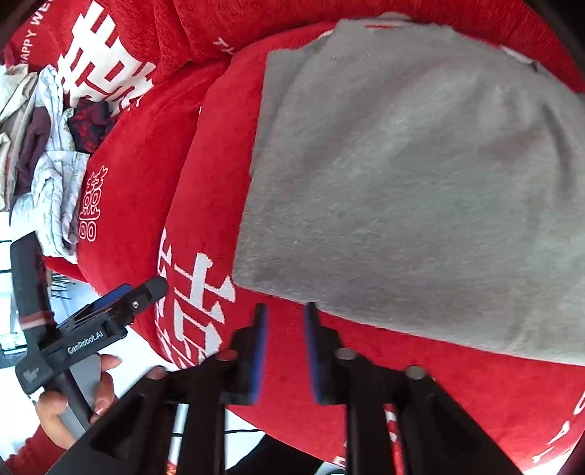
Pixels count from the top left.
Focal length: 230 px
Camera-wise, the spot at (x=324, y=309) or the grey folded garment at (x=422, y=183), which is closer?
grey folded garment at (x=422, y=183)
Please give distance of the grey folded garment at (x=422, y=183) from the spot at (x=425, y=78). (Unit: cm) Digits only.
8.0
Estimate the camera's range to the spot at (x=242, y=326). (Unit: cm) Digits only.
19.0
Going by depth from the camera, is the spot at (x=425, y=78) the nearer one relative to the spot at (x=217, y=249)? Yes or no?
yes
Please report the distance between the lens and the spot at (x=303, y=134). (Unit: cm) Digits only.
15.6
What's the z-distance of the spot at (x=360, y=136) from the camera? (Unit: cm) Digits only.
13.4
